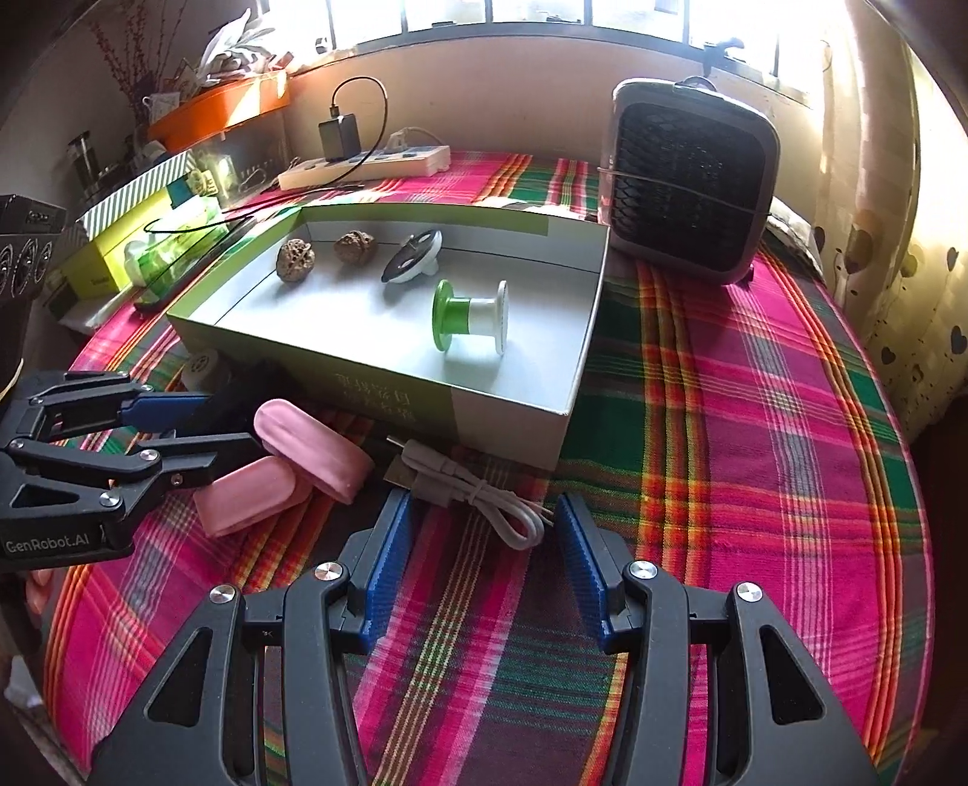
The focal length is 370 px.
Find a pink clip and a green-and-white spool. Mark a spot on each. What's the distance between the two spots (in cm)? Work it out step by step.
Pink clip: pixel (285, 468), depth ≈ 11.5 cm
Green-and-white spool: pixel (469, 317), depth ≈ 15.8 cm
Difference in the image plane ≈ 8.6 cm
Depth difference = 15.8 - 11.5 = 4.3 cm
Straight-line distance = sqrt(difference in the image plane^2 + depth difference^2) = sqrt(8.6^2 + 4.3^2) = 9.6 cm
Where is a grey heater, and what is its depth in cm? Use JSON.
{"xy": [687, 181], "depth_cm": 16.8}
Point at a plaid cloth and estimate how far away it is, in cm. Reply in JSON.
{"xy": [743, 436], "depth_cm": 14.0}
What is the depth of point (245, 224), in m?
0.312
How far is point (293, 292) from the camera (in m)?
0.223
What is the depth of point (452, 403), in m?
0.122
